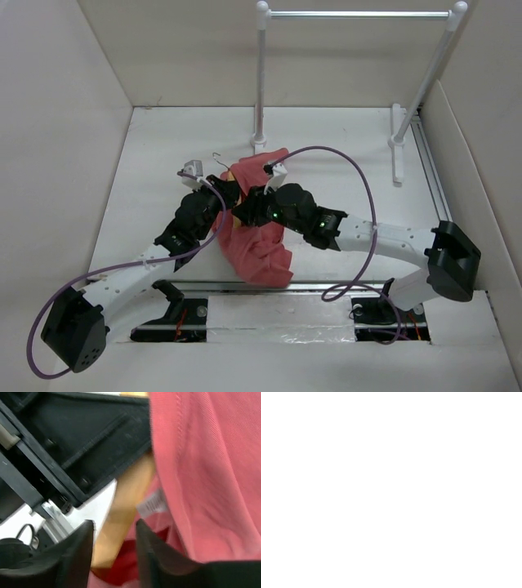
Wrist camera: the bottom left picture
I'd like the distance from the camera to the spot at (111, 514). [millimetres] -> 153 mm.
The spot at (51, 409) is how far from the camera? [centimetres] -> Looks like 12 cm.
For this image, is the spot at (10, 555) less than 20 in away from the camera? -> yes
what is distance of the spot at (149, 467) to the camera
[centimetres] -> 15 cm, roughly.
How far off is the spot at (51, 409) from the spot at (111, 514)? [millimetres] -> It comes to 76 mm.
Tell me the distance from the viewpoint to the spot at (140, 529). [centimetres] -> Close to 12 cm.
